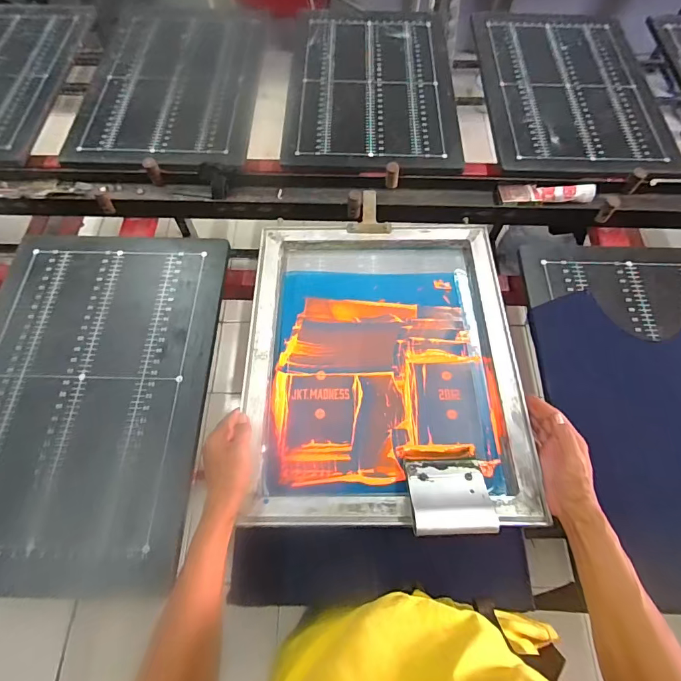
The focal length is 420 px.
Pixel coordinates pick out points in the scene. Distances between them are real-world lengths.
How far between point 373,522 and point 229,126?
34.24 inches

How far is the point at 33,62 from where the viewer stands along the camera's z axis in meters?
1.035

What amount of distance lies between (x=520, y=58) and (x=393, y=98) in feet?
1.129

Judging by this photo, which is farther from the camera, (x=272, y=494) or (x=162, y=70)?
(x=162, y=70)

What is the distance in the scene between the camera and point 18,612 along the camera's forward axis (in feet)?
3.914

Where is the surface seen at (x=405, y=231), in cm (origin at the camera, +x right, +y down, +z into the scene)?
(12.1, -20.0, 78.4)

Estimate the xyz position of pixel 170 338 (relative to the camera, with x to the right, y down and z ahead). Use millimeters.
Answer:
(-289, -3, 720)

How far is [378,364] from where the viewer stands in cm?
67.9

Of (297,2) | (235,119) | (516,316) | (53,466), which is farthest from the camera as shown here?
(297,2)

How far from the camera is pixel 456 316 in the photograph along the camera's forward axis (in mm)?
722

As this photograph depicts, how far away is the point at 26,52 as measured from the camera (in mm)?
1050

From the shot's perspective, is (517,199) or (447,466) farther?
(517,199)

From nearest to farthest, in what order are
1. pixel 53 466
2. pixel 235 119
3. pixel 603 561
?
pixel 603 561 → pixel 53 466 → pixel 235 119

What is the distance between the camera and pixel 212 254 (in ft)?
2.608

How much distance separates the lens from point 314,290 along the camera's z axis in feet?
2.470

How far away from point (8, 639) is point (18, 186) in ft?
3.942

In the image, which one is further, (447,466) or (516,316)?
(516,316)

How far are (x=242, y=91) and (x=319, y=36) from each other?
10.43 inches

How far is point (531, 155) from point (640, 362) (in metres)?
0.486

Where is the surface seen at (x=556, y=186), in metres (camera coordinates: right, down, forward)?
(0.419, -0.298, 0.822)

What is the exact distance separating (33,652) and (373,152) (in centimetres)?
156.1

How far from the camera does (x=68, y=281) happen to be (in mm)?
766

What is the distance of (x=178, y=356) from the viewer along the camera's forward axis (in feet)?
2.319
